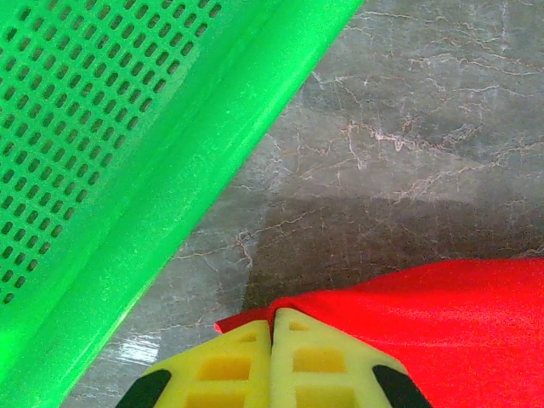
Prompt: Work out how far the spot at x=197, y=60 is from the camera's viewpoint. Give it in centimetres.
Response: Roughly 15.8 centimetres.

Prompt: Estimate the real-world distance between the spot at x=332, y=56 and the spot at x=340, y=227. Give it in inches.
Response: 3.8 inches or so.

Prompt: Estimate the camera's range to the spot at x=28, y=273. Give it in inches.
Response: About 6.8 inches.

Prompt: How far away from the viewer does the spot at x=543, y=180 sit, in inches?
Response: The depth is 8.4 inches.

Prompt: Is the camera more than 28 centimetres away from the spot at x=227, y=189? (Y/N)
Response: N

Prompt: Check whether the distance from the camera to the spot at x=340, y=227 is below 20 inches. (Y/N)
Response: Y

